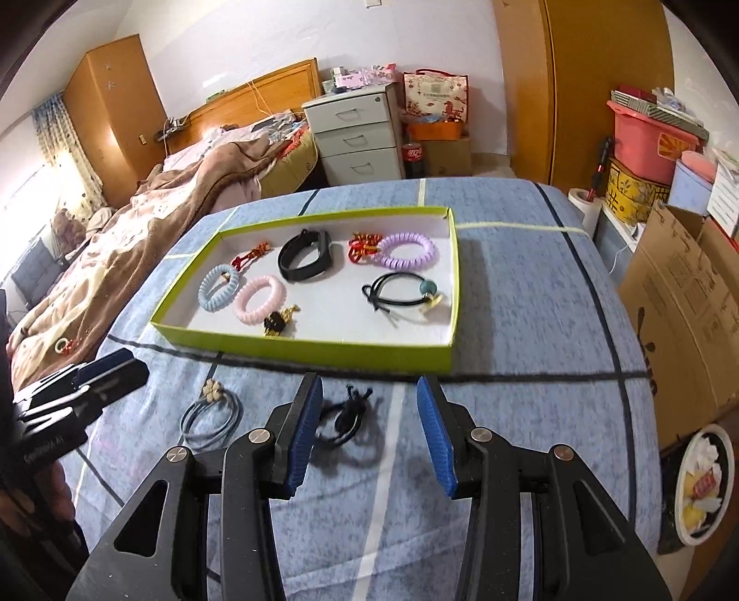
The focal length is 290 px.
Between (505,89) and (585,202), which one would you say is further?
(505,89)

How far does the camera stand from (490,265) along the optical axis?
0.225 m

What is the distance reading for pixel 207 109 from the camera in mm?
1422

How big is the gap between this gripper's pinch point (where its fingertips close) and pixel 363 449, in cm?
4.9

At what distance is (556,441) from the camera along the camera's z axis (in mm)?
123

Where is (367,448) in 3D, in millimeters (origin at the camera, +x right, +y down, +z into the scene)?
(0, 80, 151)

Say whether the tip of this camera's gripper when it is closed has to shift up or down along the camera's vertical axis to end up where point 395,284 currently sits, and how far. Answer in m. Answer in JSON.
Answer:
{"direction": "up", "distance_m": 0.058}

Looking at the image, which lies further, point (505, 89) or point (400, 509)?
point (505, 89)

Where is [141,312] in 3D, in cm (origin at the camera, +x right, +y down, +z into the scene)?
(-31.1, 0.2, 29.9)

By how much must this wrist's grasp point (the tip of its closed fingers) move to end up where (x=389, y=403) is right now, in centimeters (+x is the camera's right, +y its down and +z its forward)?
(1.2, 2.0, 3.8)

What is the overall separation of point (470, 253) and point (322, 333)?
146 millimetres

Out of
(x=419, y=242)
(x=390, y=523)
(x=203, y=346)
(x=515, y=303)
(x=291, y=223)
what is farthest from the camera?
(x=291, y=223)

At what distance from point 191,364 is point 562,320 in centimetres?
31.0

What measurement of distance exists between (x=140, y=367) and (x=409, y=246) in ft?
0.796

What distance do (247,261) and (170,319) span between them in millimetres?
112

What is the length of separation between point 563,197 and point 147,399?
1.705ft

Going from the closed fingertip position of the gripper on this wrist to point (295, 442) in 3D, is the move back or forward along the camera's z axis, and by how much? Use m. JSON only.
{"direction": "back", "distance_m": 0.054}

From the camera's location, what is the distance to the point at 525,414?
140 mm

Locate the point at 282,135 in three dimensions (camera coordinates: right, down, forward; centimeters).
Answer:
(-44.2, -91.2, 123.5)

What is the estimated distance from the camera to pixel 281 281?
10.44 inches

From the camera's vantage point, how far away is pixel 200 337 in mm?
207

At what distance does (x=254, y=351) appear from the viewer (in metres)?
0.198

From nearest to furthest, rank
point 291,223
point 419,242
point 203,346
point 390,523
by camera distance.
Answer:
point 390,523 < point 203,346 < point 419,242 < point 291,223

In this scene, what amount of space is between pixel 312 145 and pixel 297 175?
216 millimetres

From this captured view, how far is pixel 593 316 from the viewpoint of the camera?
0.546 feet

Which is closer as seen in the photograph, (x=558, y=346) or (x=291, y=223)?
(x=558, y=346)

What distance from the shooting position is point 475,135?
1385 mm
